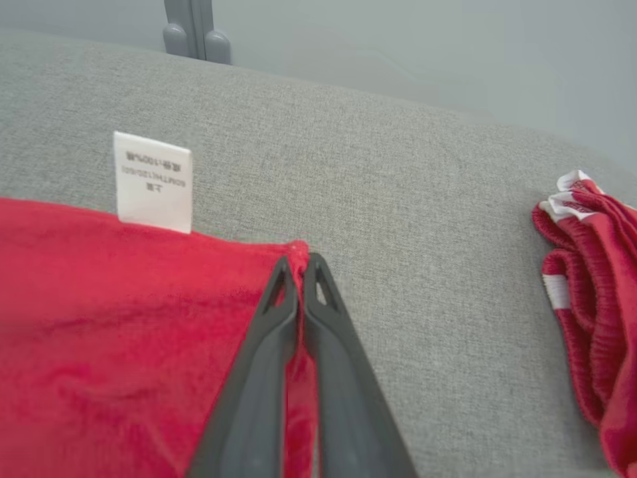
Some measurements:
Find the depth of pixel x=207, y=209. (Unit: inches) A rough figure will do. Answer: 7 in from the camera.
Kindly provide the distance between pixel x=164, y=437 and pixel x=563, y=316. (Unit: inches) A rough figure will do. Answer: Roughly 8 in in a straight line.
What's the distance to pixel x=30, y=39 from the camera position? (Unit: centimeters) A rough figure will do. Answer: Maybe 23 cm.
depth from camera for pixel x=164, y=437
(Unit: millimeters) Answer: Close to 116 mm.
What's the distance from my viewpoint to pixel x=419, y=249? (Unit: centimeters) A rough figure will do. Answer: Its depth is about 19 cm.
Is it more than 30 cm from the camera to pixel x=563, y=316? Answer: No
